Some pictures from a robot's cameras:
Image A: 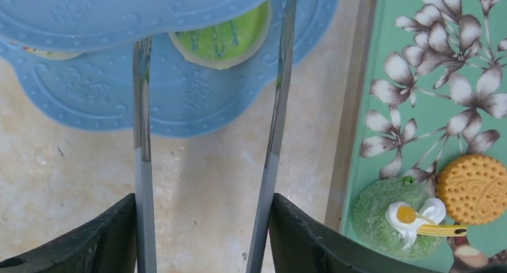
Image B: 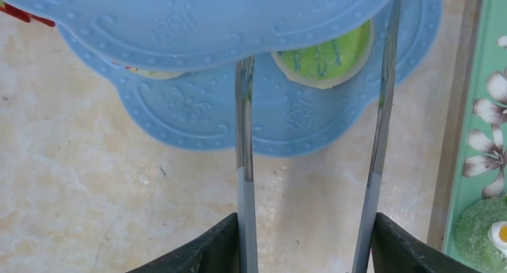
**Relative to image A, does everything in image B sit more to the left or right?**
right

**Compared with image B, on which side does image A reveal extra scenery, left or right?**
right

